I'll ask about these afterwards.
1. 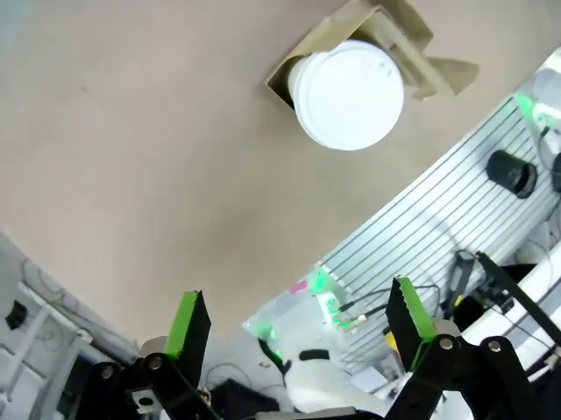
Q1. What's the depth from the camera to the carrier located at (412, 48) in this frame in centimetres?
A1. 18.3 cm

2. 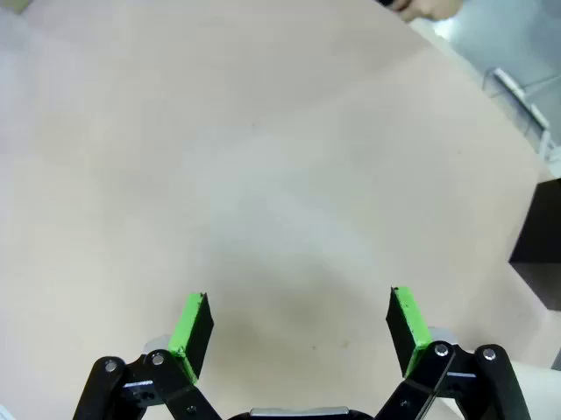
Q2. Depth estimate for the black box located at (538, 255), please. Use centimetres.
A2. 23.7 cm

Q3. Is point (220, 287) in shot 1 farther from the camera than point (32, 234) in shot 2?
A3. yep

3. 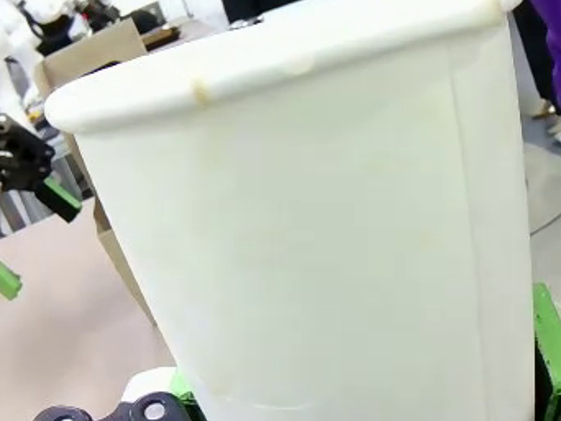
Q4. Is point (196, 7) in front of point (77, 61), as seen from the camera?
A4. nope

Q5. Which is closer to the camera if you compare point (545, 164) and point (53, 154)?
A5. point (53, 154)

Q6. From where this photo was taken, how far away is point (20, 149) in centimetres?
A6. 45.2 cm

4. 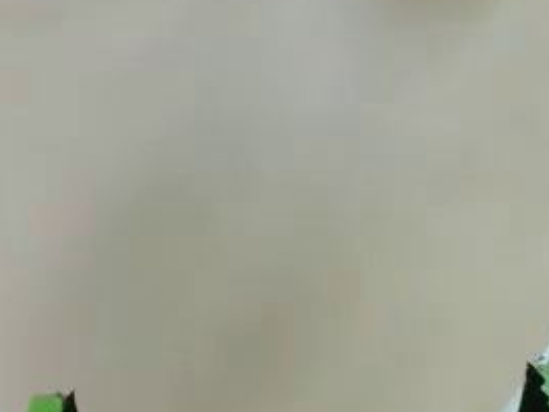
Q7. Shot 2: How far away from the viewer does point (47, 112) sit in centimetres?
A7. 23.3 cm

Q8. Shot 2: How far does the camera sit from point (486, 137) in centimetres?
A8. 28.4 cm

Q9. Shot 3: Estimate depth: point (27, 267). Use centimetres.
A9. 68.7 cm

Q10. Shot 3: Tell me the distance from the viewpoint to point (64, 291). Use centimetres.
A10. 59.6 cm

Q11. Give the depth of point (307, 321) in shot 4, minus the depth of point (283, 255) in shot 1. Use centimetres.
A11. -6.4 cm

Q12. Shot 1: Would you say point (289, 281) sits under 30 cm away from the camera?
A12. nope

